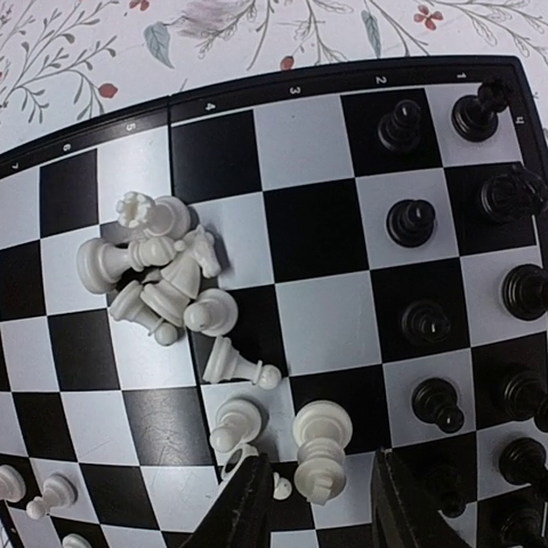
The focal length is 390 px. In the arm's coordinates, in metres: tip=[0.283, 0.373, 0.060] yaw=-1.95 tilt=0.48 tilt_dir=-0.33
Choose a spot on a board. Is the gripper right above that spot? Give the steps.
Board: at (275, 160)
Where the gripper would land: (319, 470)
Gap right in the picture ≈ -0.014 m
Gap up in the picture ≈ 0.091 m
Picture right, in the arm's axes = (cos(yaw), sin(yaw)) = (cos(-1.95), sin(-1.95)) = (-0.370, -0.929)
Picture up, in the arm's axes = (-sin(yaw), cos(yaw)) = (0.929, -0.370)
Move = gap right × picture right + gap up × picture up = -0.014 × (-0.370, -0.929) + 0.091 × (0.929, -0.370) = (0.090, -0.021) m
Target = tip + move = (0.283, 0.373) + (0.090, -0.021) = (0.373, 0.352) m
Length of the move = √(0.090² + (-0.021)²) = 0.092 m
Lined up (within 0.02 m)? 0.092 ≥ 0.02, so no
